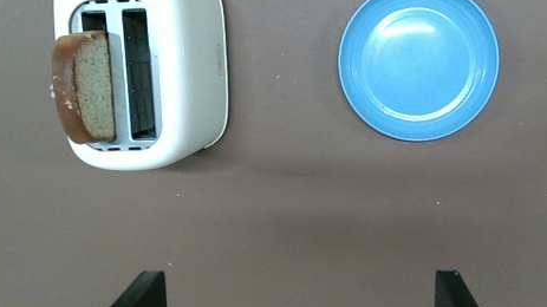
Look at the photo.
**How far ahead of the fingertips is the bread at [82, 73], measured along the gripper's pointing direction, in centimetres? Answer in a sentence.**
The axial distance from the jaws to the bread at [82, 73] is 24.7 centimetres.

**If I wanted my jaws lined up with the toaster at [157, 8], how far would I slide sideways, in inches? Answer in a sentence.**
Laterally, the toaster at [157, 8] lies away from the gripper tips by 6.2 inches to the left.

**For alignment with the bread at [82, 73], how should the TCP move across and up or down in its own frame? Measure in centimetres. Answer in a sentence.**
In the tool frame, pointing the fingers straight at the bread at [82, 73] calls for a shift of 21.1 centimetres to the left and 7.1 centimetres up.

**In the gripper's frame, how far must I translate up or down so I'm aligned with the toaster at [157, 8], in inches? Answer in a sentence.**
The up/down move of the end effector in its own frame that lines it up with the toaster at [157, 8] is 5.3 inches up.

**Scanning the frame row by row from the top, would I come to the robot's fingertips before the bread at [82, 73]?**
No.

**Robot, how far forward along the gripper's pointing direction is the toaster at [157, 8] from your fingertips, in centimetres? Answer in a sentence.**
The toaster at [157, 8] lies ahead of the gripper tips, along the gripper axis, by 29.0 centimetres.

